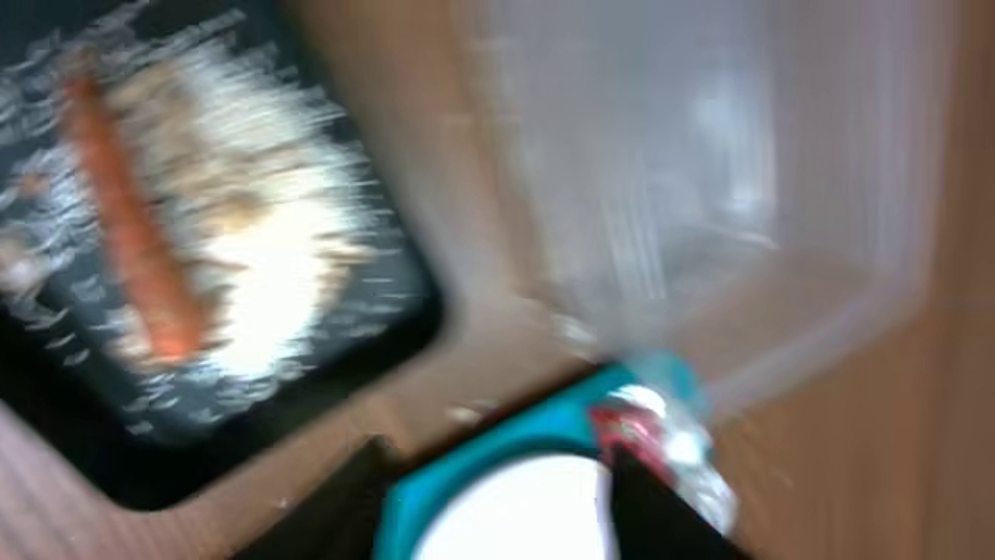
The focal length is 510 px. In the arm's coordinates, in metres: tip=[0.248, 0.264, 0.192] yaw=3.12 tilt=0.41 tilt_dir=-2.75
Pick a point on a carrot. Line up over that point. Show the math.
Carrot: at (140, 254)
Going straight down, the gripper lands at: (359, 242)
Offset right in the picture ~ -0.094 m
Offset up in the picture ~ 0.007 m (measured in the arm's xy plane; from this camera angle, the point appears below the landing spot)
Picture right, in the arm's axes = (cos(yaw), sin(yaw)) = (cos(3.12), sin(3.12)) = (-1.000, 0.022)
Picture up, in the arm's axes = (-sin(yaw), cos(yaw)) = (-0.022, -1.000)
Move = offset right * picture right + offset up * picture up = -0.094 * (-1.000, 0.022) + 0.007 * (-0.022, -1.000) = (0.094, -0.009) m
Target = tip + move = (0.248, 0.264) + (0.094, -0.009) = (0.342, 0.255) m
Distance to move = sqrt(0.094**2 + (-0.009)**2) = 0.094 m
Already lined up (within 0.02 m)? 0.094 >= 0.02, so no
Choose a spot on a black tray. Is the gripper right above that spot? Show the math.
Black tray: at (153, 433)
Going straight down, the gripper lands at: (359, 242)
Offset right in the picture ~ -0.112 m
Offset up in the picture ~ -0.095 m
Picture right, in the arm's axes = (cos(yaw), sin(yaw)) = (cos(3.12), sin(3.12)) = (-1.000, 0.022)
Picture up, in the arm's axes = (-sin(yaw), cos(yaw)) = (-0.022, -1.000)
Move = offset right * picture right + offset up * picture up = -0.112 * (-1.000, 0.022) + (-0.095) * (-0.022, -1.000) = (0.114, 0.093) m
Target = tip + move = (0.248, 0.264) + (0.114, 0.093) = (0.362, 0.357) m
Distance to move = sqrt(0.114**2 + 0.093**2) = 0.147 m
Lined up (within 0.02 m)? 0.147 >= 0.02, so no
